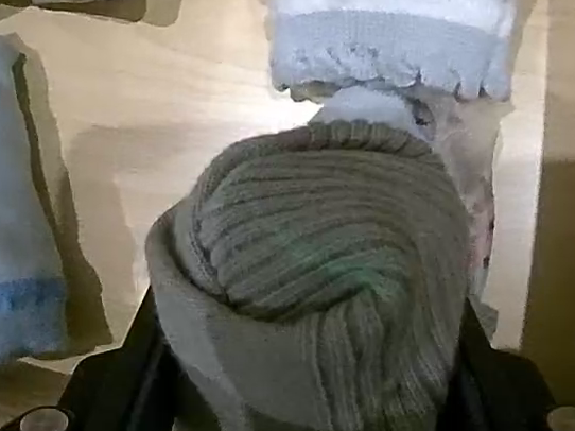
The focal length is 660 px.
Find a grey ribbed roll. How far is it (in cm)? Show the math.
Position in the image: (309, 271)
Edges: (157, 307), (460, 320)
Apparent size = √((460 − 157)² + (320 − 307)²) = 303 px
Physical size ≈ 4.2 cm
Depth = focal length × physical size ÷ apparent size = 660 × 4.2 ÷ 303 = 9.1 cm
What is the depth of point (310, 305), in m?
0.08
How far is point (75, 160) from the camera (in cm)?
18.0
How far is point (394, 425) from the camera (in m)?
0.08
